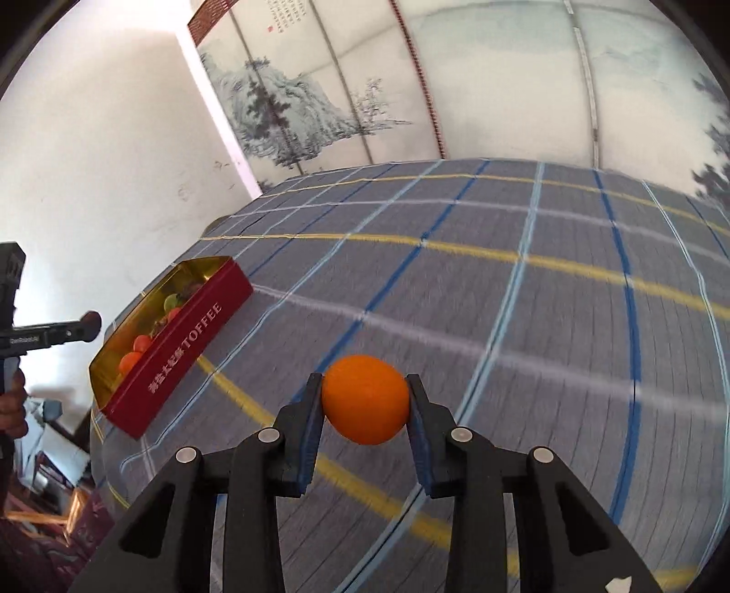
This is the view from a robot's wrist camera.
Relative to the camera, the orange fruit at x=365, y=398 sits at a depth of 96 millimeters.
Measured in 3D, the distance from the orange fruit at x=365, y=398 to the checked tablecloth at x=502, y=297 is 145 millimeters.
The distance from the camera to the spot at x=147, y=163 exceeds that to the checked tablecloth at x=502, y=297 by 980 millimeters.
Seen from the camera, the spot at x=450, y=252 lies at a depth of 251 millimeters.
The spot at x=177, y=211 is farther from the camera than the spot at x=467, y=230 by 1169 millimeters.
